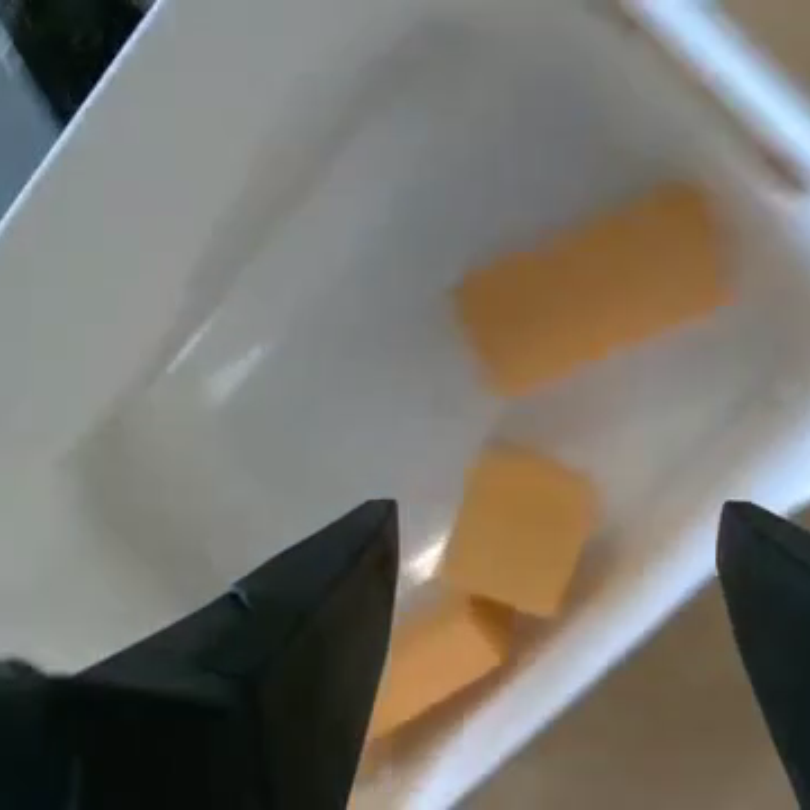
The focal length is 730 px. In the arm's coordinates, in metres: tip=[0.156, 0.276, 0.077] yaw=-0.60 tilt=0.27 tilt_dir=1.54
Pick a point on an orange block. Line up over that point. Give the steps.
Orange block: pixel (581, 295)
Where the gripper would land: (592, 441)
Offset right in the image ≈ -0.002 m
Offset up in the image ≈ 0.039 m
Image right, in the arm's axes = (cos(yaw), sin(yaw)) = (cos(-0.60), sin(-0.60)) = (0.825, -0.565)
Image up, in the arm's axes = (-sin(yaw), cos(yaw)) = (0.565, 0.825)
Move = offset right * image right + offset up * image up = -0.002 * (0.825, -0.565) + 0.039 * (0.565, 0.825) = (0.020, 0.033) m
Target = tip + move = (0.156, 0.276) + (0.020, 0.033) = (0.176, 0.309) m
Length of the move = sqrt(0.020^2 + 0.033^2) = 0.039 m
Lined up before the move (within 0.02 m)? 0.039 >= 0.02, so no
